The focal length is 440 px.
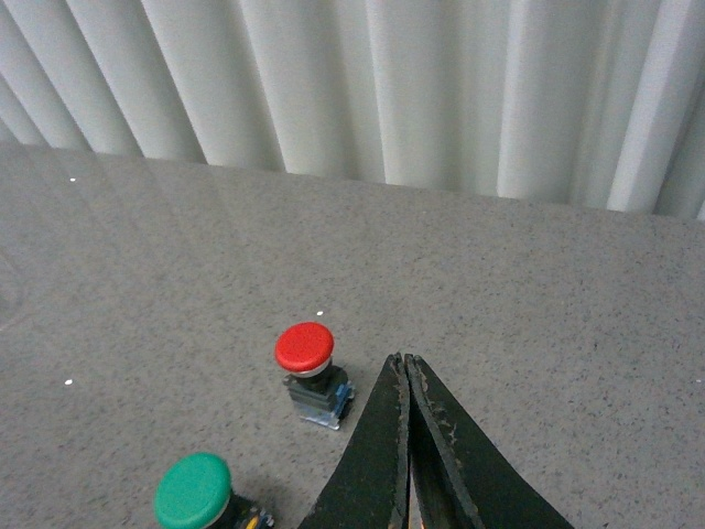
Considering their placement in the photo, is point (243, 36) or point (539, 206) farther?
point (243, 36)

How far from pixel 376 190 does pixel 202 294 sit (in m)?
0.249

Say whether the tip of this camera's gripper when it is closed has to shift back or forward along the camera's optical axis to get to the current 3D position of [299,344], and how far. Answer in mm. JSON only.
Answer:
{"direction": "forward", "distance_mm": 176}

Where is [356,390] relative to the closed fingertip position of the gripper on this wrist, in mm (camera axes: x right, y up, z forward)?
(-5, -70, 236)

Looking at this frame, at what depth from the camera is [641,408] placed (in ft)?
0.956

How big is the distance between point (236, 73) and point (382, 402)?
605 millimetres

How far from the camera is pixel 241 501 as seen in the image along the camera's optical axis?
0.243 meters

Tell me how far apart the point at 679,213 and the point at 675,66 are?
16.2 cm

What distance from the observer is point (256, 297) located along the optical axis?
0.438 metres

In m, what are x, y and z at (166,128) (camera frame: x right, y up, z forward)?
(-0.297, 0.225, 0.695)

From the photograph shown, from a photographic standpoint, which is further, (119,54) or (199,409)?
(119,54)

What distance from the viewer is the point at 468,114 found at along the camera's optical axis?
515mm

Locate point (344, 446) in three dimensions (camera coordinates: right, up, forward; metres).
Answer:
(-0.006, -0.122, 0.302)

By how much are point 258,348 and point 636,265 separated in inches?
13.58

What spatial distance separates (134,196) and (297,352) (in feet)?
1.653

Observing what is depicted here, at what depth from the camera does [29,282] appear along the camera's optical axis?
1.723 ft

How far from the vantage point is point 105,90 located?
702 millimetres

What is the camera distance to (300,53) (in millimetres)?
528

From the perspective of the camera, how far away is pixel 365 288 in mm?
425

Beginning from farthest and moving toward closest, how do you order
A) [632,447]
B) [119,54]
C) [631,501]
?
[119,54] → [632,447] → [631,501]

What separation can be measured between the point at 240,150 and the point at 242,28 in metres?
0.170

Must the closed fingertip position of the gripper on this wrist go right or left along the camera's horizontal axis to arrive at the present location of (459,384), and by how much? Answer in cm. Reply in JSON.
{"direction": "right", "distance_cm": 7.2}

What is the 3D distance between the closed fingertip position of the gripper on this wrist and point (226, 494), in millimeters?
157

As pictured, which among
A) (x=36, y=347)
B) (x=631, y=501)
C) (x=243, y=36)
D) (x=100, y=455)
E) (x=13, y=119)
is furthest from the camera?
(x=13, y=119)

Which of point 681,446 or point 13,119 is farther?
point 13,119

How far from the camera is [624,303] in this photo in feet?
1.183

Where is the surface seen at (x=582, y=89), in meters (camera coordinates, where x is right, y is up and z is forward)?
(0.232, 0.182, 0.440)
